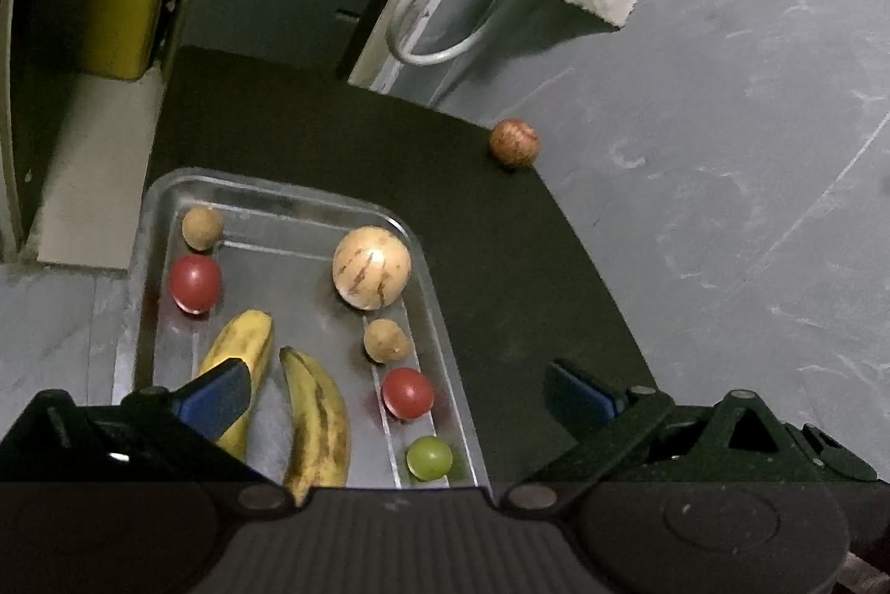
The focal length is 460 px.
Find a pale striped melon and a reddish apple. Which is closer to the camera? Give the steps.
Pale striped melon: pixel (370, 265), depth ≈ 28.9 cm
Reddish apple: pixel (513, 142), depth ≈ 54.6 cm
Depths: 28.9 < 54.6
Answer: pale striped melon
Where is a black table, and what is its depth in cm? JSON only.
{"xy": [517, 287], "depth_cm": 42.3}
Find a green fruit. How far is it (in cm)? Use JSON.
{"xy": [429, 458], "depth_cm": 24.1}
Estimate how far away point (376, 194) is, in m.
0.413
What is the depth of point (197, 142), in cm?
34.7
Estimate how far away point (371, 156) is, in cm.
45.1
